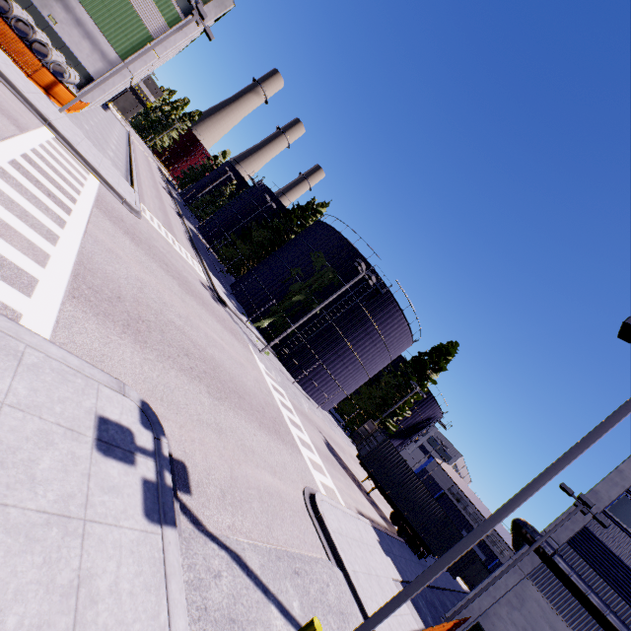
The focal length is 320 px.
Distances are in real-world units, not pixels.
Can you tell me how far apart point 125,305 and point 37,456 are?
6335 mm

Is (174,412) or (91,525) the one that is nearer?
(91,525)

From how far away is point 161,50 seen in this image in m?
24.9

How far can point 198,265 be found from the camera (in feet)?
86.1

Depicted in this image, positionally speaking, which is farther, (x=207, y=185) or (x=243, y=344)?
(x=207, y=185)

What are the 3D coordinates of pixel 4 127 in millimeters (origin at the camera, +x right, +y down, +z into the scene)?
(-10237, -6181, 10383)

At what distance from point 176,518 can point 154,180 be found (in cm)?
4515

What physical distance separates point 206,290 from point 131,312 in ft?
42.2

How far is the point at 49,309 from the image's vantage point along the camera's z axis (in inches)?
249

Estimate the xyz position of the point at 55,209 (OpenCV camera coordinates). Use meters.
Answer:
(-7.93, -3.23, 9.62)

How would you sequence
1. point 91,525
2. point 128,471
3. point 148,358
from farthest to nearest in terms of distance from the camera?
point 148,358, point 128,471, point 91,525

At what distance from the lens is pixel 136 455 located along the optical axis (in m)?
5.30

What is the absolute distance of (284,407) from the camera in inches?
737

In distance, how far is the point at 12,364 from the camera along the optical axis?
174 inches

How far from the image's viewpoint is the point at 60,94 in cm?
1858

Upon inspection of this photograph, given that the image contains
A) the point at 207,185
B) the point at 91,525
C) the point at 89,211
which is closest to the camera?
the point at 91,525

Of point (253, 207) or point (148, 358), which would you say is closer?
point (148, 358)

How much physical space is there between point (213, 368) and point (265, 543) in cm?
666

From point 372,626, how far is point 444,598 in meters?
21.7

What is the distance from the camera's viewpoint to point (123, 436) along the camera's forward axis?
5348mm

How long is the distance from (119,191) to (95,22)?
16048mm

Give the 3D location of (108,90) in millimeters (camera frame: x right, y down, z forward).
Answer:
(-16204, -17673, 24750)

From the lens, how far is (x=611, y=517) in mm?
17906
